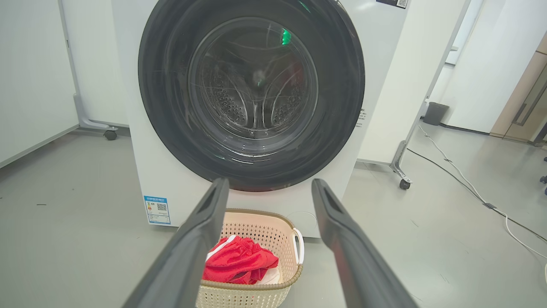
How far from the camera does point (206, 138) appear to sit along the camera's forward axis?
1.586ft

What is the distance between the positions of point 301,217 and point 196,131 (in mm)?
389

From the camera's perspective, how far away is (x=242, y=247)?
0.482 m

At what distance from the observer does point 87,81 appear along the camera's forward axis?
3.153ft

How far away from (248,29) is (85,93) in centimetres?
107.6

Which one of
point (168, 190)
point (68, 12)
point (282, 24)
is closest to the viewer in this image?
point (282, 24)

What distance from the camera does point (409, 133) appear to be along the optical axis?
1.058 meters

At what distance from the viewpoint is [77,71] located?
93.7 centimetres

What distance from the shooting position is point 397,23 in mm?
404

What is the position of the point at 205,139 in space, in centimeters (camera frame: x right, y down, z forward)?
(-16.3, -5.5, 48.2)

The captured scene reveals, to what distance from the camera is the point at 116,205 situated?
24.35 inches

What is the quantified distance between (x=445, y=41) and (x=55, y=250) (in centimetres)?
150.2

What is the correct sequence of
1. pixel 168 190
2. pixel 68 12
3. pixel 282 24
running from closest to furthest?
pixel 282 24
pixel 168 190
pixel 68 12

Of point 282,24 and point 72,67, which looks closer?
point 282,24

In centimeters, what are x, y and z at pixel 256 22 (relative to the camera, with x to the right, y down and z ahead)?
(-3.6, -27.0, 39.1)

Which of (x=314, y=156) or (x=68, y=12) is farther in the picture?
(x=68, y=12)

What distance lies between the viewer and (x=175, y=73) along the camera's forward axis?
0.416 meters

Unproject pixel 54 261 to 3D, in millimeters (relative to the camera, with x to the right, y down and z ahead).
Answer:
(-498, 219, 431)

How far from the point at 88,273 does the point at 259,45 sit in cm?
61.8

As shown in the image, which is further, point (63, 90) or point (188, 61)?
point (63, 90)

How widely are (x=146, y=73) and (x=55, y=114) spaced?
0.908 metres

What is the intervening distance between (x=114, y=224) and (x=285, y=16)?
66.8cm

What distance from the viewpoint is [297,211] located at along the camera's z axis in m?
0.623
